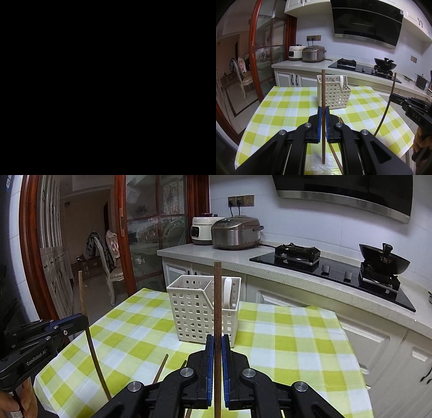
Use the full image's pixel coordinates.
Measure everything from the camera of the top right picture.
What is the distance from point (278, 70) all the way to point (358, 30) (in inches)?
45.57

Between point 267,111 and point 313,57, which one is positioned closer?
point 267,111

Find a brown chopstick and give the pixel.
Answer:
(323,94)

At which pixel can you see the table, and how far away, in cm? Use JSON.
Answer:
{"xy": [281, 106], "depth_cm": 38.9}

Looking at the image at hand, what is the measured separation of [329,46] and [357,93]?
939 millimetres

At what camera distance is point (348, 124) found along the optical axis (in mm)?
316

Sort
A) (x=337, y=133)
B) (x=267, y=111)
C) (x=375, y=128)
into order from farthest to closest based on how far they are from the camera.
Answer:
(x=267, y=111), (x=375, y=128), (x=337, y=133)

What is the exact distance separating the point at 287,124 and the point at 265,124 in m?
0.10

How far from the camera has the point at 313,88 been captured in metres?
0.58

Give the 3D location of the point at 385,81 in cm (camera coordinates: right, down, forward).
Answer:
(53.2, -6.5, 57.3)

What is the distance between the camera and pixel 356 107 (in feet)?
1.37

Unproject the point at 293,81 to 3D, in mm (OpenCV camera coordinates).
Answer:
(-363, -90, 943)

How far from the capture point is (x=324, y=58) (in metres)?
1.25

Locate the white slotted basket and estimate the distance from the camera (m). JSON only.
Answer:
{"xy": [333, 93], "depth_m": 0.354}

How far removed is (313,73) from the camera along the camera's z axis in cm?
81.1

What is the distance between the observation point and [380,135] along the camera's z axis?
9.75 inches

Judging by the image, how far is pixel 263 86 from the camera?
3.394 ft

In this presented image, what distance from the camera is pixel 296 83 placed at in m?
0.94

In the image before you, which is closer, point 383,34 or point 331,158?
point 331,158

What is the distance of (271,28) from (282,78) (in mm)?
851

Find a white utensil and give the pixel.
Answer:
(342, 81)
